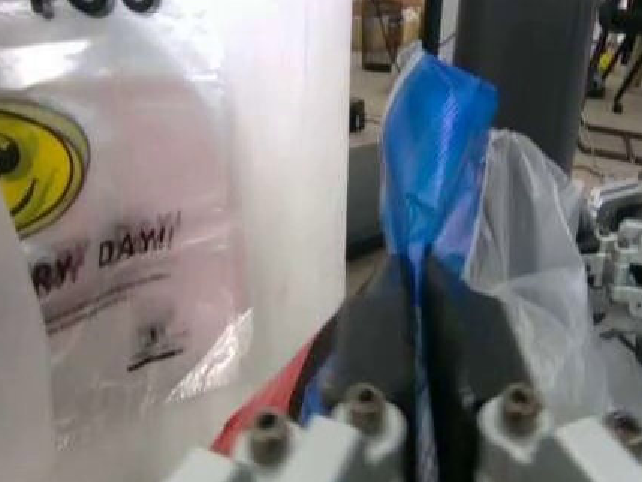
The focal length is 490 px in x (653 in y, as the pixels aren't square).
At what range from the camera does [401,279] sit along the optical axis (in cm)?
12.2

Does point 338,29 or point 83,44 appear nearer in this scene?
point 83,44

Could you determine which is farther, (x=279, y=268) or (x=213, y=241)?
(x=279, y=268)

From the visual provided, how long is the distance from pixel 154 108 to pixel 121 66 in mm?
29

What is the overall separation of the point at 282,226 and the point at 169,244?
0.814 ft

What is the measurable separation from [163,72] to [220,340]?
0.171 metres

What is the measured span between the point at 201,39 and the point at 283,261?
302mm

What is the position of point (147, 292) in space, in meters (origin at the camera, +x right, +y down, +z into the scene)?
(-0.134, 0.031, 0.394)

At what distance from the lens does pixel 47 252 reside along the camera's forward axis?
344 mm

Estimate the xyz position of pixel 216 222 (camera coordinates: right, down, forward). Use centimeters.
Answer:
(-8.5, -1.1, 41.7)

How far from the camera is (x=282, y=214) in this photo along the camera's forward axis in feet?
2.072

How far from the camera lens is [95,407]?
0.385 m

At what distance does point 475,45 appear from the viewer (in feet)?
2.474

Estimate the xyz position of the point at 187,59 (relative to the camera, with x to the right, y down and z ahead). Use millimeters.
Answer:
(-95, -98, 372)

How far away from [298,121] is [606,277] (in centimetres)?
44.3

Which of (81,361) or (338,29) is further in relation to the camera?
(338,29)

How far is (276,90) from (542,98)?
41.3cm

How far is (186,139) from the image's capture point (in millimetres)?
386

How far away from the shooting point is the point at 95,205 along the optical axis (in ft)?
1.177

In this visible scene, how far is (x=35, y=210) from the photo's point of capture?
0.337 m

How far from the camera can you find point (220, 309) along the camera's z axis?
0.432 metres
